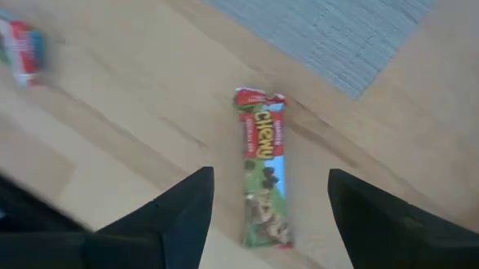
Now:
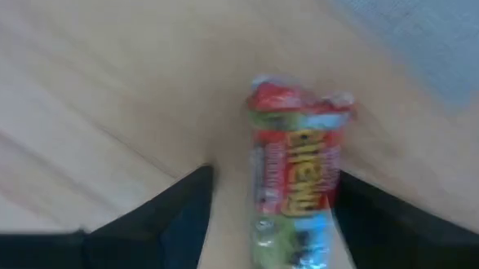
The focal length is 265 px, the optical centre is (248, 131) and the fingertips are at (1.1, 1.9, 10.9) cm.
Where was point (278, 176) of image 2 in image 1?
[252, 136]
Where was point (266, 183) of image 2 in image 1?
[246, 141]
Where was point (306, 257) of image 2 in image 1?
[271, 184]
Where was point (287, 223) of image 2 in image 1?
[258, 163]
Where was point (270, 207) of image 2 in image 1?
[249, 153]
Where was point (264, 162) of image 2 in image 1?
[245, 129]
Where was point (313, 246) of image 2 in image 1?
[274, 177]
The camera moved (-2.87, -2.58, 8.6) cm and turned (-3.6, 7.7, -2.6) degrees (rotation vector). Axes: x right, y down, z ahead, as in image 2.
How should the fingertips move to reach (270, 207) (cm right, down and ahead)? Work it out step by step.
Same point in image 1: (249, 153)
Lens distortion: small
Corrected for the turn = (249, 153) rotated by (3.6, -7.7, 2.6) degrees = (213, 136)
Parallax in y = 136 - 207 = -71 px
Pixels from centre = 136 - 131 = 5 px
Depth = (focal length * move down - pixels from centre * move ahead) / parallax = (265 * (-2.58) - 5 * 8.6) / (-71) = (-683.7 - 43) / (-71) = -726.7 / (-71) = 10.2 cm
Right of the camera = (x - centre x) * depth / focal length = (270 - 248) * 10.2 / 265 = 0.8 cm
Down from the camera = (y - centre y) * depth / focal length = (207 - 131) * 10.2 / 265 = 2.9 cm
From the fingertips = (right, down, depth) - fingertips = (0.8, 2.9, 10.2) - (1.1, 1.9, 10.9) = (-0.3, 1.0, -0.7) cm
Between the fingers? yes
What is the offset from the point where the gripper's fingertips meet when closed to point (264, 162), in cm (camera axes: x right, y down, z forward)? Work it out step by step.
Same point in image 1: (245, 129)
Lens distortion: small
Corrected for the turn = (245, 129) rotated by (3.6, -7.7, 2.6) degrees = (210, 111)
Parallax in x = 210 - 264 = -54 px
Pixels from centre = 210 - 248 = -38 px
Depth = (focal length * move right - pixels from centre * move ahead) / parallax = (265 * (-2.87) - (-38) * 8.6) / (-54) = (-760.55 - (-326.8)) / (-54) = -433.75 / (-54) = 8.0 cm
Right of the camera = (x - centre x) * depth / focal length = (264 - 248) * 8.0 / 265 = 0.5 cm
Down from the camera = (y - centre y) * depth / focal length = (162 - 131) * 8.0 / 265 = 0.9 cm
From the fingertips = (right, down, depth) - fingertips = (0.5, 0.9, 8.0) - (1.1, 1.9, 10.9) = (-0.6, -1.0, -2.9) cm
Between the fingers? no
